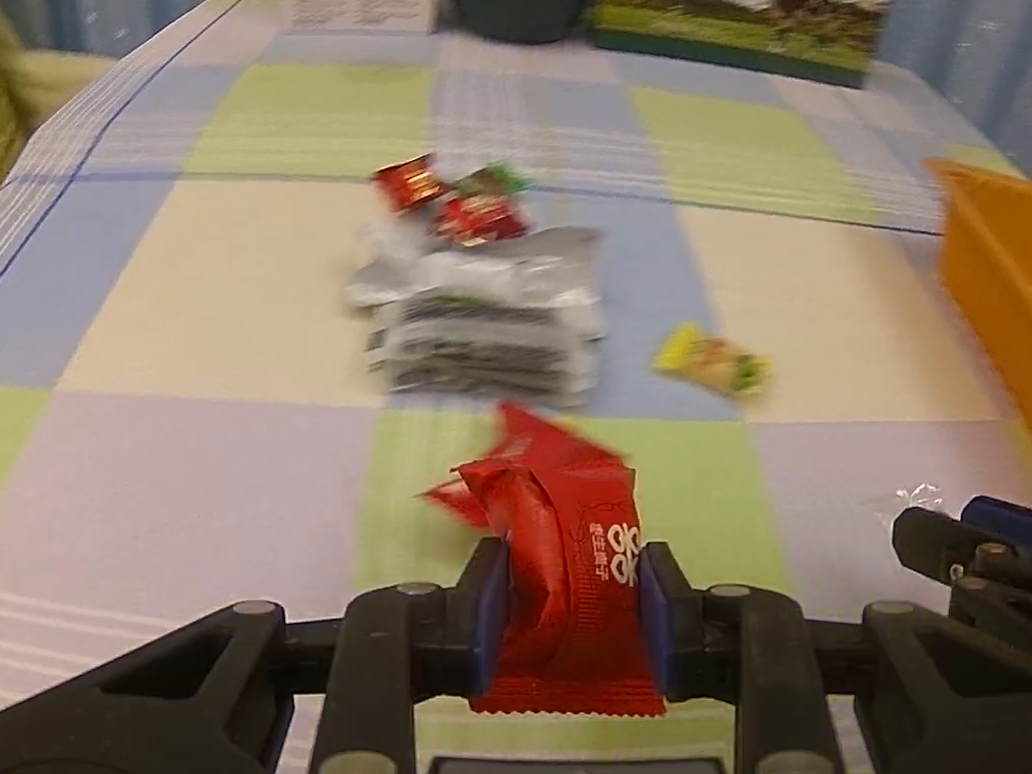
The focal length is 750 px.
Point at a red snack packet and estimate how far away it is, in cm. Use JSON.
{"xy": [572, 643], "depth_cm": 13.7}
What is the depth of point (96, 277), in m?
0.312
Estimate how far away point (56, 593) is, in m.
0.198
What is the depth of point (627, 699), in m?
0.140
